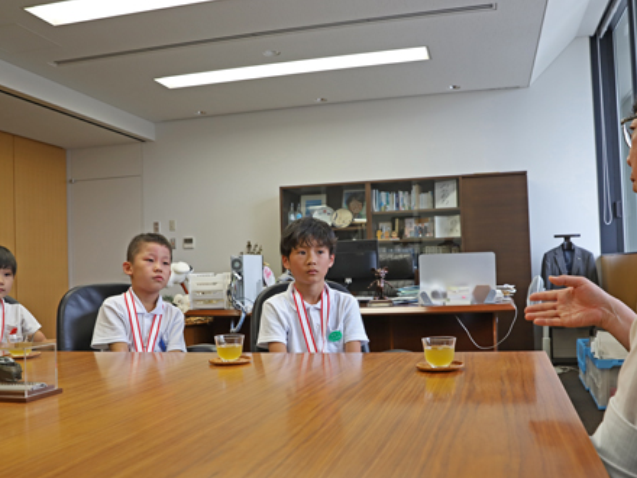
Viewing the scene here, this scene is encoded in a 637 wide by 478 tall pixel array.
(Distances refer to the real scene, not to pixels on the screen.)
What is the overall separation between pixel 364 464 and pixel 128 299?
1.82 meters

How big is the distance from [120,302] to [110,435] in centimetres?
150

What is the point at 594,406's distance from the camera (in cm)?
335

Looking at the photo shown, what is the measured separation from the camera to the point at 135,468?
709mm

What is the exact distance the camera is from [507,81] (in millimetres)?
5470

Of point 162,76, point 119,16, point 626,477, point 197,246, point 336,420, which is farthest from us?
point 197,246

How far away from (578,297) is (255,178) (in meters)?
5.52

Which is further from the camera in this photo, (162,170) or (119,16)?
(162,170)

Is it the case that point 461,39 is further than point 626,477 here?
Yes

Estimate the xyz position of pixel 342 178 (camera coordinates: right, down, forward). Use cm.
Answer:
(28, -68, 619)

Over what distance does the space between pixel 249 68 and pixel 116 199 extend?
9.40ft

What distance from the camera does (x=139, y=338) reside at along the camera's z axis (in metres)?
2.26

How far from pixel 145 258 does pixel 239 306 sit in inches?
75.4

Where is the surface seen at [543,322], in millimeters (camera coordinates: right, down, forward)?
(504, 186, 1183)

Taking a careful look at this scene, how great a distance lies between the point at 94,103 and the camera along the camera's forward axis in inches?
229

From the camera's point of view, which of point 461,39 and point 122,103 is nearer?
point 461,39

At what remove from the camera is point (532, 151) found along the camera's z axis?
18.5 ft

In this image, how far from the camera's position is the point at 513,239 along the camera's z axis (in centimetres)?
533

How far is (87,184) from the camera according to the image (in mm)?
7053

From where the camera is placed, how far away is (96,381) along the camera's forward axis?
1318mm

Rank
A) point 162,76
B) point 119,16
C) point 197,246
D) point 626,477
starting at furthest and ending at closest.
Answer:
point 197,246 > point 162,76 > point 119,16 > point 626,477

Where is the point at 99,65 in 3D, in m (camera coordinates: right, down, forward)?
(-1.86, -1.47, 4.86)

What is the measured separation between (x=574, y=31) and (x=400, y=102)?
1850mm
